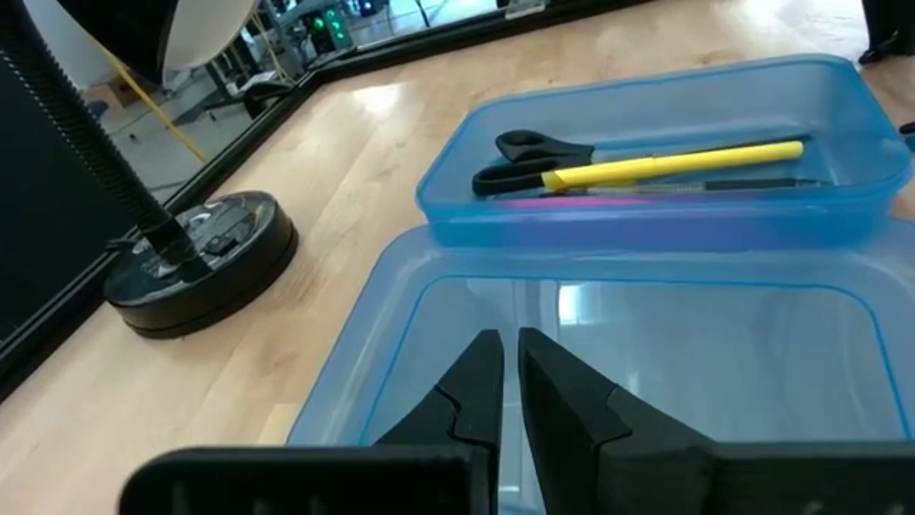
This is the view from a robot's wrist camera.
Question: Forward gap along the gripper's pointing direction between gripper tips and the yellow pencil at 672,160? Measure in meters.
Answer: 0.183 meters

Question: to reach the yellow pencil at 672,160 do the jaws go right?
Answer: Yes

